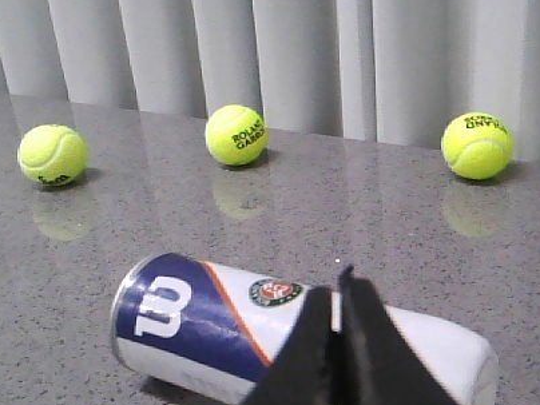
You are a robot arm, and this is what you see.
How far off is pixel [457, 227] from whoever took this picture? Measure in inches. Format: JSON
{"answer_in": 22.2}

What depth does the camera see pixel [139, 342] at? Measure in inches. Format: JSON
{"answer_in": 15.0}

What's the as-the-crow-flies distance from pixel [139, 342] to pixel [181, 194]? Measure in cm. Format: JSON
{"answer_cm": 32.3}

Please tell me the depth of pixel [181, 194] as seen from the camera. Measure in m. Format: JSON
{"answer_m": 0.692}

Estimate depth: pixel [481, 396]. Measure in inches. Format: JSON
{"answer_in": 12.4}

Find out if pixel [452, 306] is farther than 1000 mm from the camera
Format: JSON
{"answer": false}

